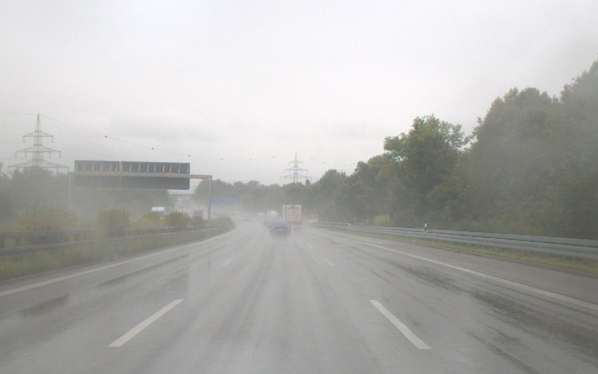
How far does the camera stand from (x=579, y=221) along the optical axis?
3727 centimetres

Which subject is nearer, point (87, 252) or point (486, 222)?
point (87, 252)

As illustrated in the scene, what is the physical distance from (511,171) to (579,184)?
128 feet

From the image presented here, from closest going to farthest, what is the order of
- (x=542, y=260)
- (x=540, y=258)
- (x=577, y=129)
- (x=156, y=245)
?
(x=542, y=260)
(x=540, y=258)
(x=156, y=245)
(x=577, y=129)

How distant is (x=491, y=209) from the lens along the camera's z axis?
214ft

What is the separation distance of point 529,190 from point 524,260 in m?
40.3

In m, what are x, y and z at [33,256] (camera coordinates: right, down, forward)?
(-7.38, 1.85, 22.71)

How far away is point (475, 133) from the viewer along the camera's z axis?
262 feet

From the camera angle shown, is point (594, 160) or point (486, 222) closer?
point (594, 160)

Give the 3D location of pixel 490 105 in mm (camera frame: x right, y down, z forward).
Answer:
(18429, -7437, 78628)

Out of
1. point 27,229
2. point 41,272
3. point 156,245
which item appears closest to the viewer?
point 41,272

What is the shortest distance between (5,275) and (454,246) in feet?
87.0

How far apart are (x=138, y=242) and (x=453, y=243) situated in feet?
55.0

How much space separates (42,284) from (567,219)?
85.1 feet

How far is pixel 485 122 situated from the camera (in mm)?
78326

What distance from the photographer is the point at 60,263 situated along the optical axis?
2484 centimetres

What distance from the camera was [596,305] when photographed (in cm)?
1502

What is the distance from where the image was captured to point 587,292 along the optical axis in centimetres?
1746

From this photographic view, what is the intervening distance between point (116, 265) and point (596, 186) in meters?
22.1

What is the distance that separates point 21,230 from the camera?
90.5 ft

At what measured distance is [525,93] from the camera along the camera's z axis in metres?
79.9

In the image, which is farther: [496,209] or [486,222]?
[496,209]

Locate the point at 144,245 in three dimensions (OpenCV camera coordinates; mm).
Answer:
(-7729, 2789, 40929)
